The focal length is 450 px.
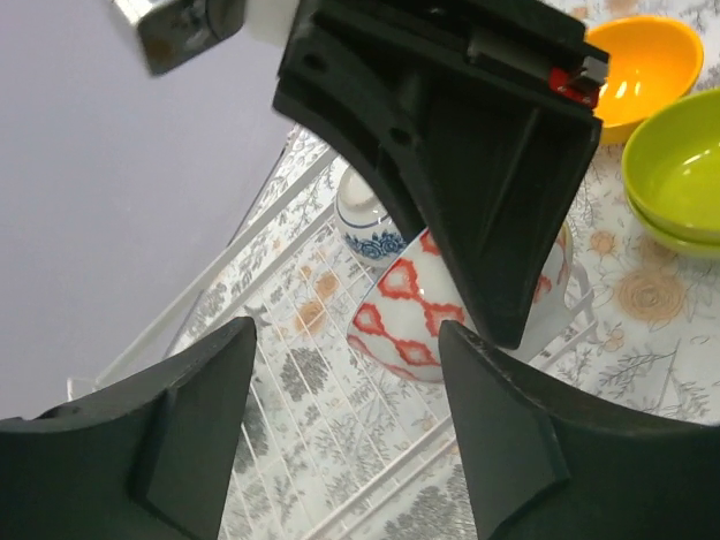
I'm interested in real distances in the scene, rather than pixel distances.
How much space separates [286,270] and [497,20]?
1.426ft

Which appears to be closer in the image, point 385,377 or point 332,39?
point 332,39

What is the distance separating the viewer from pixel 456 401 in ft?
0.422

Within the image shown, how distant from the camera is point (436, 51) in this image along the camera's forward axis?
0.129 meters

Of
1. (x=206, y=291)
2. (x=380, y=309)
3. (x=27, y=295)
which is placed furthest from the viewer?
(x=206, y=291)

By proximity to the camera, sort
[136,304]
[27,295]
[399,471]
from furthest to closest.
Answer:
1. [136,304]
2. [27,295]
3. [399,471]

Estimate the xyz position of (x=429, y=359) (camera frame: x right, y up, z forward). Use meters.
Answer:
(0.026, -0.034, 0.170)

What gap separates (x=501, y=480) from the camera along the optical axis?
3.59 inches

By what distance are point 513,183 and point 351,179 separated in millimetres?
255

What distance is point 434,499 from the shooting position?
35.6cm

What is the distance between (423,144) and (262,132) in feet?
1.792

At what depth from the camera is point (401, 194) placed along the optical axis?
16.6 centimetres

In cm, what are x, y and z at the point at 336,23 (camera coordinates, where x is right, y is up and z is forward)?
(-0.6, 6.7, 12.2)

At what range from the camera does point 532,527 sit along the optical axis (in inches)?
3.01

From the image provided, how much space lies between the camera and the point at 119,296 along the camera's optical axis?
0.539 m

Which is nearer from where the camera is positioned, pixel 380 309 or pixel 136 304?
pixel 380 309

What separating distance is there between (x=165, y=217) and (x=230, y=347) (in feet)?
1.605

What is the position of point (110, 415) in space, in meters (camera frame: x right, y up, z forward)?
(-0.040, -0.023, 0.070)

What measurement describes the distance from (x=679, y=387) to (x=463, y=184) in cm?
26.9

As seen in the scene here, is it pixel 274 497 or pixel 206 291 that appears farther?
pixel 206 291

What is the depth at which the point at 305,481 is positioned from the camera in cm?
41.6

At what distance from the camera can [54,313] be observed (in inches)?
19.24

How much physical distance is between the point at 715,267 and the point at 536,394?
332mm
